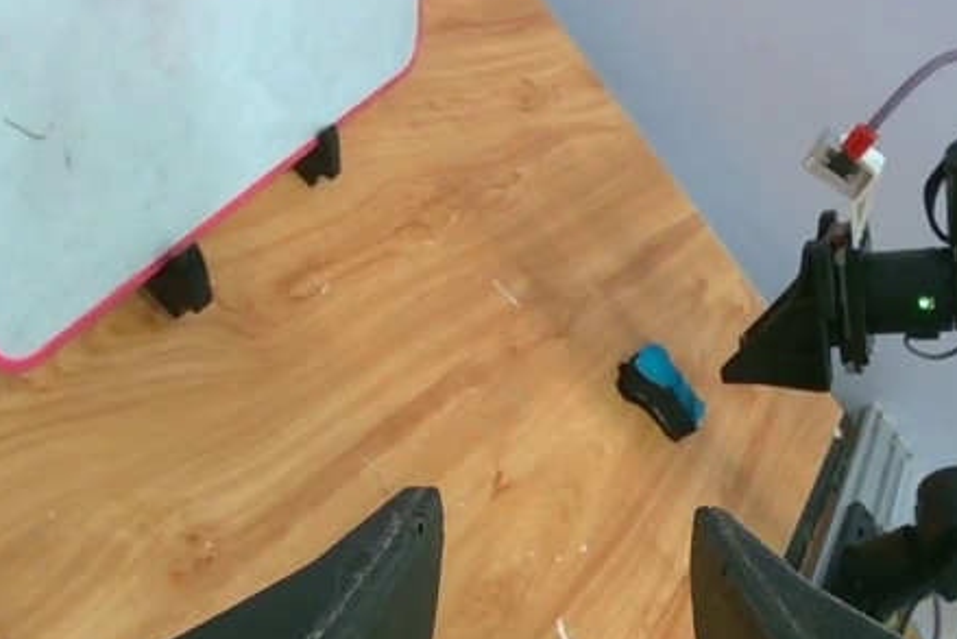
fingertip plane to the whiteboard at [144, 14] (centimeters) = 26.6
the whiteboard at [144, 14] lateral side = left
